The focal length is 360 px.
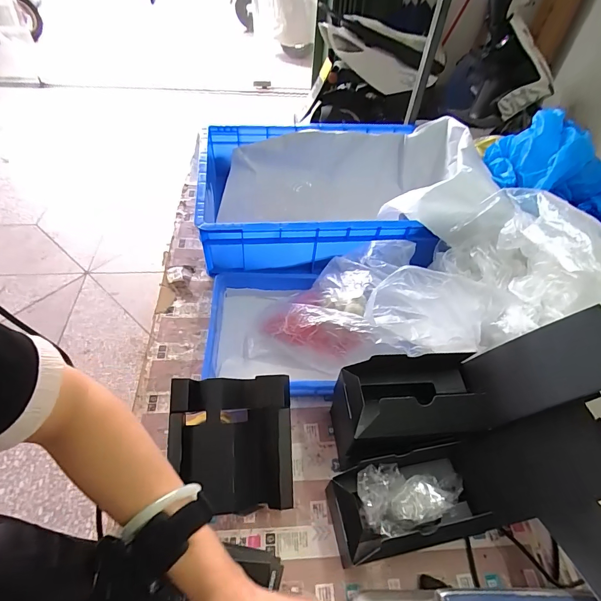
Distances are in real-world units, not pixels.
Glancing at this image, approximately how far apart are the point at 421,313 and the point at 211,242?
1.354 feet

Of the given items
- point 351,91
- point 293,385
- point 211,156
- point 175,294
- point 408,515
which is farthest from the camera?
point 351,91

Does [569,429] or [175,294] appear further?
[175,294]

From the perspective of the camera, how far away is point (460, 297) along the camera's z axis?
1.654 feet

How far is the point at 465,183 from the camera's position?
0.692 meters

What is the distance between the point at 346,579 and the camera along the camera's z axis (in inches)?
18.98

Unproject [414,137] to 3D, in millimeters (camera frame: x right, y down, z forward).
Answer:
(297, -424, 952)

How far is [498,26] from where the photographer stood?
2.153 meters

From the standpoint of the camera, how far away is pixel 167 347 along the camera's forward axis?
67.4 cm

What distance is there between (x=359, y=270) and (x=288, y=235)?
16.2 centimetres

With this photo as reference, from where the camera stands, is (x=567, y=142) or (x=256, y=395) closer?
(x=256, y=395)

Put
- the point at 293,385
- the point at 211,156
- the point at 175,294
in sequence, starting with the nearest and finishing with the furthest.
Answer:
the point at 293,385
the point at 175,294
the point at 211,156

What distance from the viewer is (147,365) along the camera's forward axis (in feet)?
2.126

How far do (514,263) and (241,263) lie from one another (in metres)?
0.535

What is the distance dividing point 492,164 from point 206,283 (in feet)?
2.302

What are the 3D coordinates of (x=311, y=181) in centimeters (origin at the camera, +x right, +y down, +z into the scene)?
(2.8, -30.9, 94.9)

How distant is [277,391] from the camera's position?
51.8cm

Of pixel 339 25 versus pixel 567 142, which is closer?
pixel 567 142

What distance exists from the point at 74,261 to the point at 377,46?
1.980m

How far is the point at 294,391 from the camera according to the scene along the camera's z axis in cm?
59.1

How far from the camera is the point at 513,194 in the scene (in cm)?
63.7

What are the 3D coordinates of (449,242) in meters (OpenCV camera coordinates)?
(0.296, -0.116, 0.725)

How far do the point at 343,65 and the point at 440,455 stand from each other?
88.59 inches
